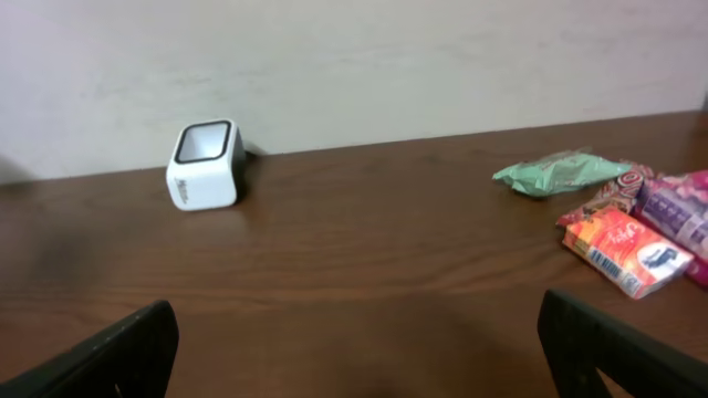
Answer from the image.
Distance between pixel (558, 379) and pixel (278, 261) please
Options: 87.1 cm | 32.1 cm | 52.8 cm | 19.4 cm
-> 32.1 cm
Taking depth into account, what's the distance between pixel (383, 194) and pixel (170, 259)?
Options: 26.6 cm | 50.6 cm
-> 26.6 cm
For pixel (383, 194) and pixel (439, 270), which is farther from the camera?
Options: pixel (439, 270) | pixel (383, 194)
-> pixel (383, 194)
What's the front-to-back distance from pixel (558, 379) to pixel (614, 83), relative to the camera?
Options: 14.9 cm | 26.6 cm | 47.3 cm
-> 47.3 cm
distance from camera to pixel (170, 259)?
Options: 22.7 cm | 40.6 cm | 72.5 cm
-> 40.6 cm
